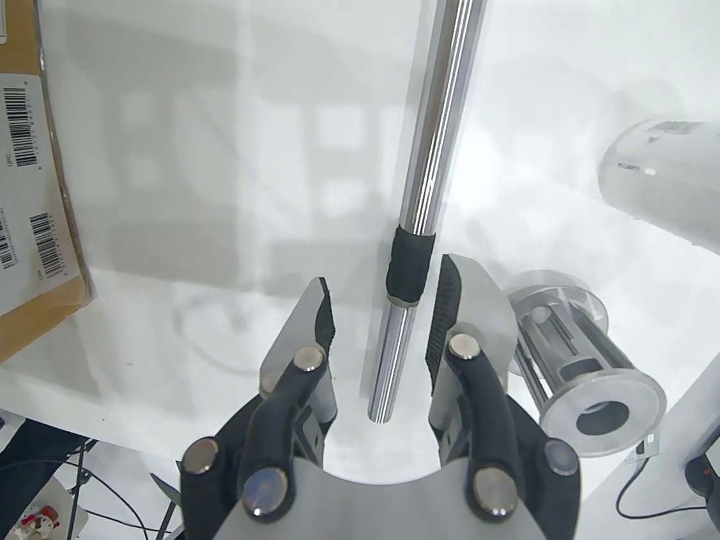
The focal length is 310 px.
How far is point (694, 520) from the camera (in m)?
1.241
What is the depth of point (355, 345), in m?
0.185
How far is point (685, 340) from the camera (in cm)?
17.0
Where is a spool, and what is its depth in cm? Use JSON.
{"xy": [593, 399], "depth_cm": 10.9}
